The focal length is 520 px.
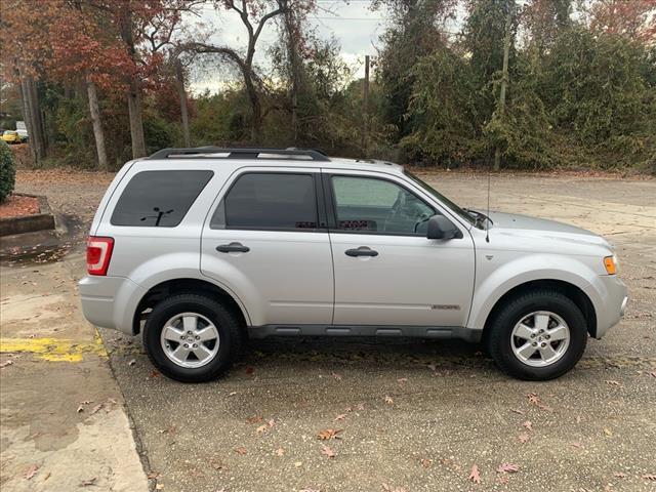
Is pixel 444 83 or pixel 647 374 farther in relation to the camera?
pixel 444 83

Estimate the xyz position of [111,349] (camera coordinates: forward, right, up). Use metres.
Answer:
(4.77, -1.97, -0.94)

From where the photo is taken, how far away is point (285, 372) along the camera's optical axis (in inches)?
169

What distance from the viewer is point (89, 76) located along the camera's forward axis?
18.5 meters

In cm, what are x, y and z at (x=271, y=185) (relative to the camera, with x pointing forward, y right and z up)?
(407, -44, 47)

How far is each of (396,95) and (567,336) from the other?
76.6ft

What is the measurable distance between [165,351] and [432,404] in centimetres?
204

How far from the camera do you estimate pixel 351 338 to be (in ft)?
15.5

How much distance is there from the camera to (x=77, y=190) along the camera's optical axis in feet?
52.1

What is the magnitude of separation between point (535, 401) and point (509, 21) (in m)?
21.5

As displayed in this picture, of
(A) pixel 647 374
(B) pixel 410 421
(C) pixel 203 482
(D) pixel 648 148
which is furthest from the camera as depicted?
(D) pixel 648 148

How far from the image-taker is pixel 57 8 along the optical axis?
1747 centimetres

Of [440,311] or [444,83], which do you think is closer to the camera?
[440,311]

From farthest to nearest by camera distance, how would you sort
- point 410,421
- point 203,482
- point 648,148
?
1. point 648,148
2. point 410,421
3. point 203,482

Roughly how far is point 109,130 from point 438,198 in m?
21.9

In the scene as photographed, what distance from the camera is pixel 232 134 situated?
24922mm

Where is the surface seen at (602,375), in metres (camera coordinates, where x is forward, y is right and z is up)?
(4.18, 2.19, -1.04)

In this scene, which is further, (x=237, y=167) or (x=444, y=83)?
(x=444, y=83)

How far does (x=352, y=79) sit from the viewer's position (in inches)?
968

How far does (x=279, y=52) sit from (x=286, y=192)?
20.7m

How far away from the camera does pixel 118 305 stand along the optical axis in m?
4.01

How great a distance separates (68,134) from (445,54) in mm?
17446

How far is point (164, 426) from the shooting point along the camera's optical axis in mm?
3498
